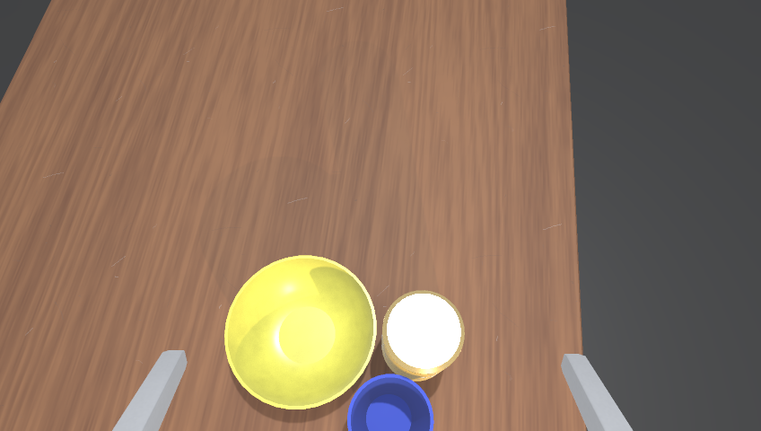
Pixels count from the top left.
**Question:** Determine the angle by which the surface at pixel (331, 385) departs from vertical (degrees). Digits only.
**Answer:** 34

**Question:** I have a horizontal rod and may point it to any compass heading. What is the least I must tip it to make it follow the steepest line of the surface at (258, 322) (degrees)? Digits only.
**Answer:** 43

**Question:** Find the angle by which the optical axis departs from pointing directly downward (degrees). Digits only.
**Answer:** 22

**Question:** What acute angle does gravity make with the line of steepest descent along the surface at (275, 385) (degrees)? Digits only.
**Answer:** 38

